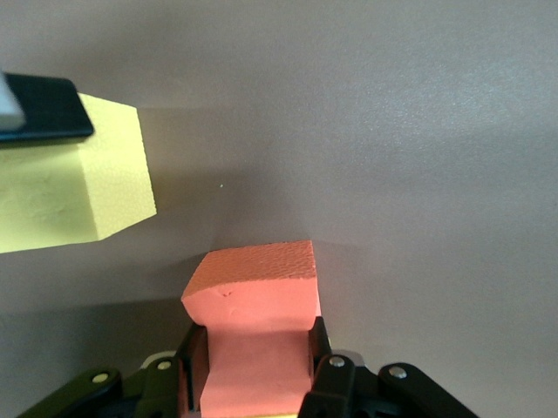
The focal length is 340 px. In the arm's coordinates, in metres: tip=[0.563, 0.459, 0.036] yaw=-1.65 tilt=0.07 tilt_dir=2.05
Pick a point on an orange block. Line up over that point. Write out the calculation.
Orange block: at (253, 300)
Spot straight below the gripper: (258, 332)
Offset right in the image ≈ 0.001 m
Offset up in the image ≈ 0.027 m
Image right, in the arm's axes = (cos(yaw), sin(yaw)) = (cos(-1.65), sin(-1.65)) = (-0.079, -0.997)
Image up, in the arm's axes = (-sin(yaw), cos(yaw)) = (0.997, -0.079)
Move = offset right · image right + offset up · image up = 0.001 · (-0.079, -0.997) + 0.027 · (0.997, -0.079) = (0.027, -0.003) m
New position = tip + move = (0.563, 0.459) + (0.027, -0.003) = (0.590, 0.456) m
Distance to move = √(0.027² + (-0.003)²) = 0.027 m
Lined up to begin with (within 0.02 m)? 0.027 ≥ 0.02, so no
